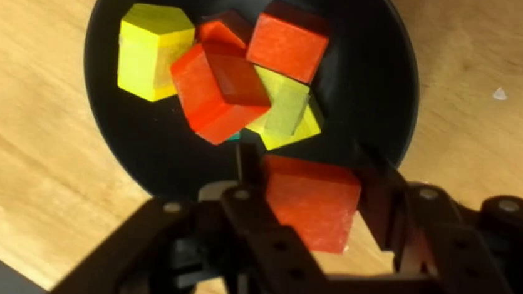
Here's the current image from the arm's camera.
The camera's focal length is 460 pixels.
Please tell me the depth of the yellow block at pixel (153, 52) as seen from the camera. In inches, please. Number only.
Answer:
9.1
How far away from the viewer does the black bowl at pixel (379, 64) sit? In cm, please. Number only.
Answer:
23.5
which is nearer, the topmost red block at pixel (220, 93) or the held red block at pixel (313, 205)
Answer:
held red block
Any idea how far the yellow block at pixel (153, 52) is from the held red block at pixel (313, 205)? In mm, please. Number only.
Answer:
120
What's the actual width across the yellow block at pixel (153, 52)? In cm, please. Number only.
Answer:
3.2
